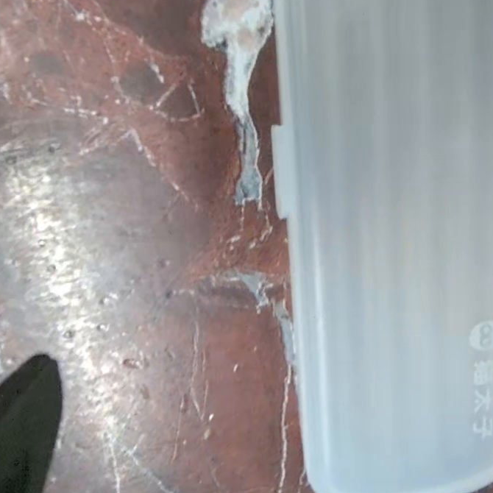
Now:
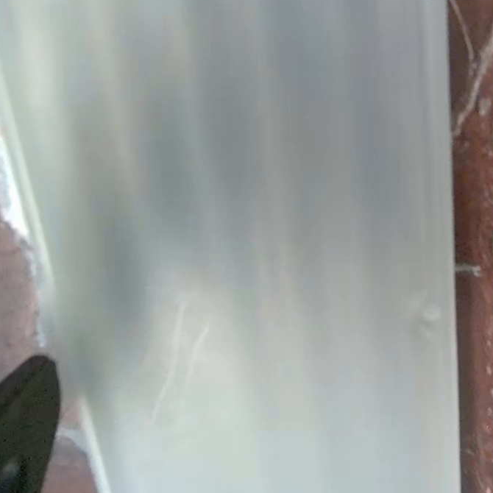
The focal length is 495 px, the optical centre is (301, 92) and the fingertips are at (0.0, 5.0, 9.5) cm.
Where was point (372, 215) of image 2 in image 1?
[484, 101]
